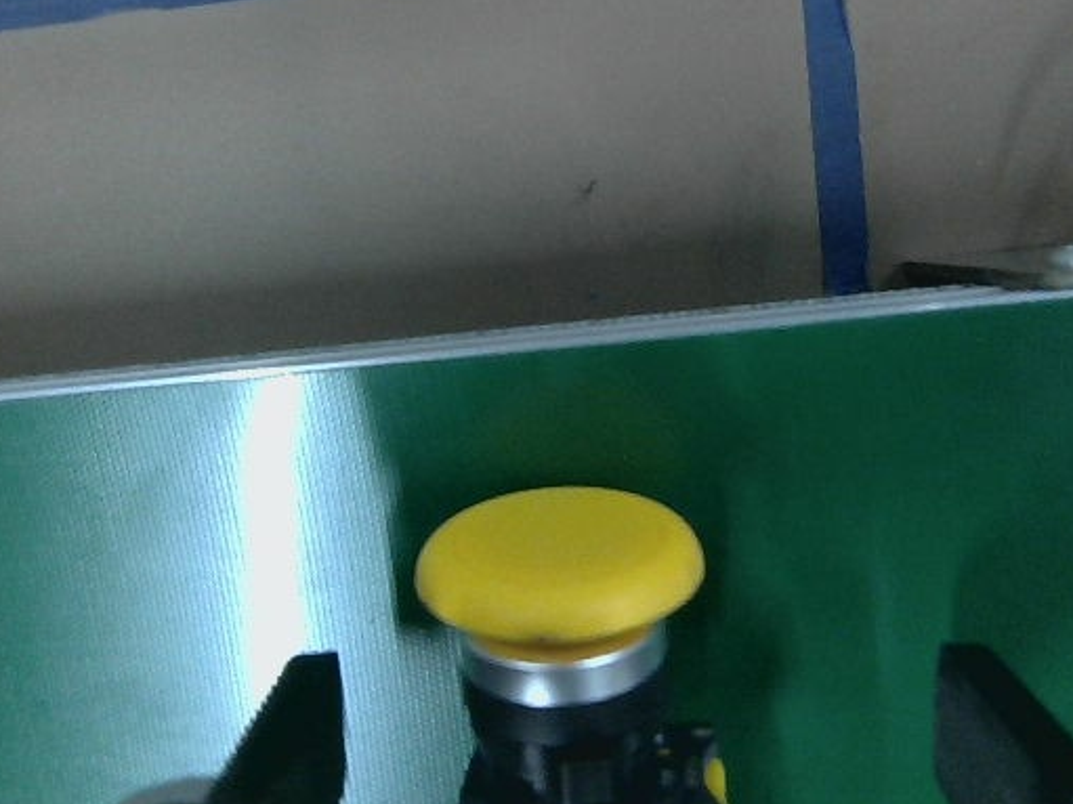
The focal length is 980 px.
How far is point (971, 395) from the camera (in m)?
0.150
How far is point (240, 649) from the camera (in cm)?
16.5
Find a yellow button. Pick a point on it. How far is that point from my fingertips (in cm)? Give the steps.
Where the fingertips would meet: at (632, 670), depth ≈ 16.0 cm
Yellow button: at (540, 572), depth ≈ 13.7 cm
Forward = object depth - fingertip depth = 13.7 - 16.0 = -2.3 cm
Right of the fingertips ≈ -1.5 cm
Down from the fingertips ≈ -2.2 cm
Distance = √(forward² + right² + down²) = √((-2.3)² + (-1.5)² + (-2.2)²) = 3.5 cm
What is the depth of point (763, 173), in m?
0.219
